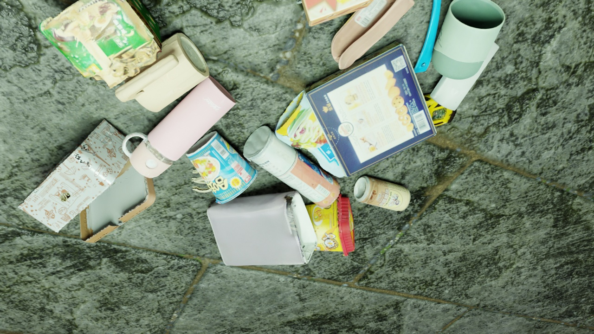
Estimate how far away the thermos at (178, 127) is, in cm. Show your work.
Opposite edges: (130, 163), (229, 93)
Real span across the line of sight ≈ 20.4 cm
Span in pixels = √((229 - 130)² + (163 - 93)²) = 121 px
Focal length ≈ 430 px
Distance from the camera = focal length · real span / span in pixels = 430 · 20.4 / 121 = 72.5 cm
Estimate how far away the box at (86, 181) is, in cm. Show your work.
Opposite edges: (36, 219), (123, 134)
Real span across the line of sight ≈ 21.9 cm
Span in pixels = √((123 - 36)² + (219 - 134)²) = 122 px
Distance from the camera = focal length · real span / span in pixels = 430 · 21.9 / 122 = 77.2 cm
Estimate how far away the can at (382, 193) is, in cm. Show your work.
Opposite edges: (354, 186), (410, 200)
Real span across the line of sight ≈ 12.7 cm
Span in pixels = √((410 - 354)² + (200 - 186)²) = 58 px
Distance from the camera = focal length · real span / span in pixels = 430 · 12.7 / 58 = 94.2 cm
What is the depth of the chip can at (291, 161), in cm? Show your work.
Opposite edges: (249, 136), (333, 201)
Real span across the line of sight ≈ 21.3 cm
Span in pixels = √((333 - 249)² + (201 - 136)²) = 106 px
Distance from the camera = focal length · real span / span in pixels = 430 · 21.3 / 106 = 86.4 cm
